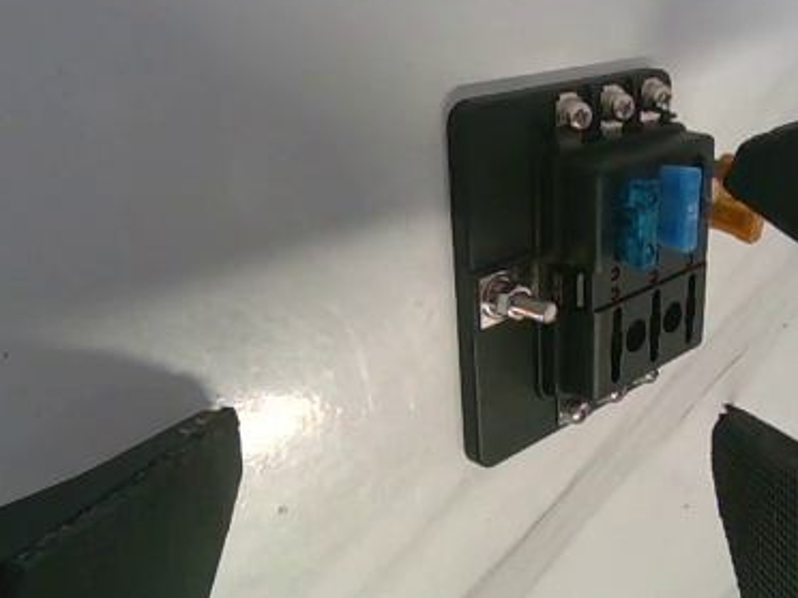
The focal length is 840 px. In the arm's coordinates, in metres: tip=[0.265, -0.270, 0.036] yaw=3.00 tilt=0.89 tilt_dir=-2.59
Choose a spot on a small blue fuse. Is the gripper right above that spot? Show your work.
Small blue fuse: at (638, 208)
Spot straight below the gripper: (348, 373)
Gap right in the picture ≈ 0.058 m
Gap up in the picture ≈ 0.028 m
Picture right, in the arm's axes = (cos(yaw), sin(yaw)) = (cos(3.00), sin(3.00)) = (-0.990, 0.141)
Picture up, in the arm's axes = (-sin(yaw), cos(yaw)) = (-0.141, -0.990)
Move = gap right × picture right + gap up × picture up = 0.058 × (-0.990, 0.141) + 0.028 × (-0.141, -0.990) = (-0.061, -0.020) m
Goal = tip + move = (0.265, -0.270) + (-0.061, -0.020) = (0.204, -0.290) m
Length of the move = √((-0.061)² + (-0.020)²) = 0.064 m
Lined up (within 0.02 m)? 0.064 ≥ 0.02, so no
